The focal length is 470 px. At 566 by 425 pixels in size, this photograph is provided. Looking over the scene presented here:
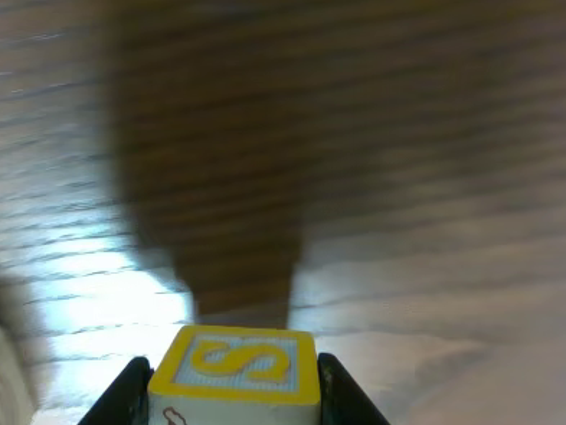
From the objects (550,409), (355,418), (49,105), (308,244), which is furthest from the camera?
(550,409)

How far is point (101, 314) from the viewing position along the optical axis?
4.48 inches

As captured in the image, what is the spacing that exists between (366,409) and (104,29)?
3.41 inches

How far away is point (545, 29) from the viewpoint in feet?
0.35

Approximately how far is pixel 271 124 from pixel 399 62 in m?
0.03

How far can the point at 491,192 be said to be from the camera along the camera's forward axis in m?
0.12

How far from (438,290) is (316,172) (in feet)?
0.15

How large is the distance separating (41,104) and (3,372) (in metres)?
0.07

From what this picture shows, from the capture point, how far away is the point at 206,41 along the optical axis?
0.10m

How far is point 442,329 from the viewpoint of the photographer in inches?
5.14

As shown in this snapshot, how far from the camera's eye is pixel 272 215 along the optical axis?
11.2cm

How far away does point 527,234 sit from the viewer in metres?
0.12

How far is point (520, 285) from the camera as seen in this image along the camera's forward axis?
12.9 cm

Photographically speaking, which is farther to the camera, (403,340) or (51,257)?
(403,340)

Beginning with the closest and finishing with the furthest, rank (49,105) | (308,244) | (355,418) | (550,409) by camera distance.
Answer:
(355,418)
(49,105)
(308,244)
(550,409)

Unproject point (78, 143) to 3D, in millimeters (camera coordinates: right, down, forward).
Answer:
(-45, -15, 99)

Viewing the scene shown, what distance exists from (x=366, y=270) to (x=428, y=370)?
3.8 centimetres

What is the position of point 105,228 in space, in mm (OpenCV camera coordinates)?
(-42, 4, 107)

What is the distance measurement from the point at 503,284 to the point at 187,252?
8.2 centimetres

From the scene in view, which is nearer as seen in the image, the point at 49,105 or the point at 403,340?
the point at 49,105

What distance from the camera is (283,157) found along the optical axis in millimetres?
108

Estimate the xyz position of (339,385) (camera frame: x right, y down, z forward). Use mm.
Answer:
(10, 30, 82)

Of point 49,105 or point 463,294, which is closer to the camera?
point 49,105
